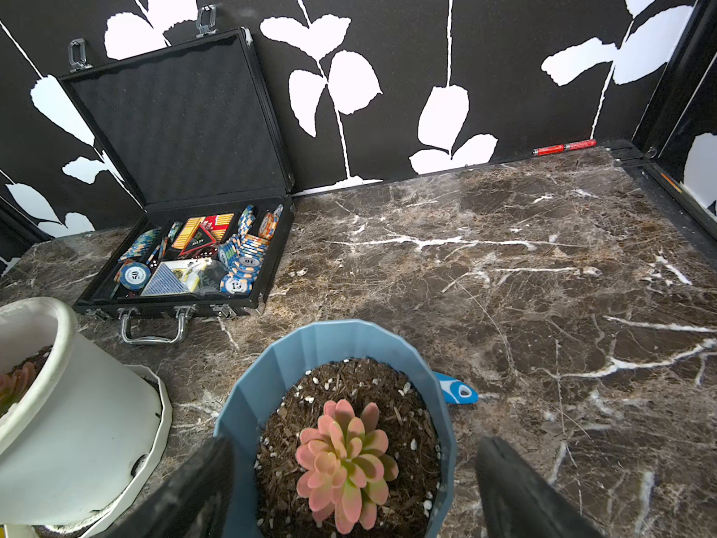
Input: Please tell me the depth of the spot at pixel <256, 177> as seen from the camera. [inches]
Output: about 18.9in
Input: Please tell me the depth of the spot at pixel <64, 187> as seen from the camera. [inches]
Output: about 22.4in
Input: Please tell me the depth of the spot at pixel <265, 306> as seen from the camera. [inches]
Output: about 15.4in
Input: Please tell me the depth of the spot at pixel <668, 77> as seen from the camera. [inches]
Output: about 16.5in
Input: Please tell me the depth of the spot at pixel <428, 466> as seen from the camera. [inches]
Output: about 7.0in
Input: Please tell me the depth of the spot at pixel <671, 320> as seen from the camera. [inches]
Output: about 11.3in
